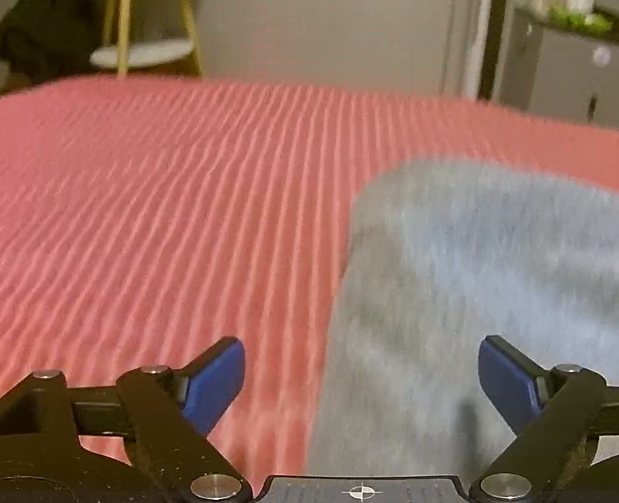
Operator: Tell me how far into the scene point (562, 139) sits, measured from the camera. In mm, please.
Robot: 480 mm
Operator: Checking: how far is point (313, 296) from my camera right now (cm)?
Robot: 27.5 cm
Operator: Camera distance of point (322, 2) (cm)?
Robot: 172.3 cm
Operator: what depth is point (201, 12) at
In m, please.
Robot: 1.806 m
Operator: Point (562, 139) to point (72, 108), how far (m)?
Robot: 0.569 m
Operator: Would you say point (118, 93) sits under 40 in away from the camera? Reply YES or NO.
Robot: YES
